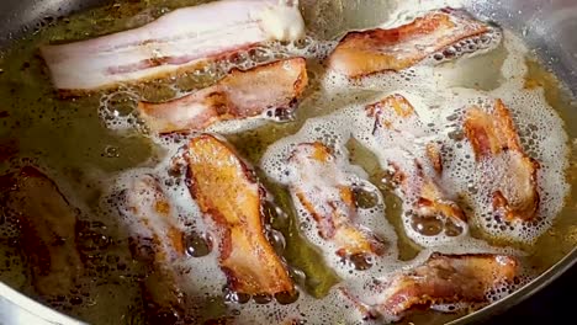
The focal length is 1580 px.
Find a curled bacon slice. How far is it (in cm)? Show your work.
Pixel: (232, 97)
Opposite edges: (147, 122), (306, 76)
Size in the image = sqrt((306 - 147)^2 + (122 - 76)^2) = 166 px
Physical size: about 9.5 cm
Depth = focal length * physical size / size in the image = 1580 * 9.5 / 166 = 90.4 cm
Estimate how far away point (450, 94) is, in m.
0.928
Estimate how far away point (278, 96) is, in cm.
91.2
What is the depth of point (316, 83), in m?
0.928
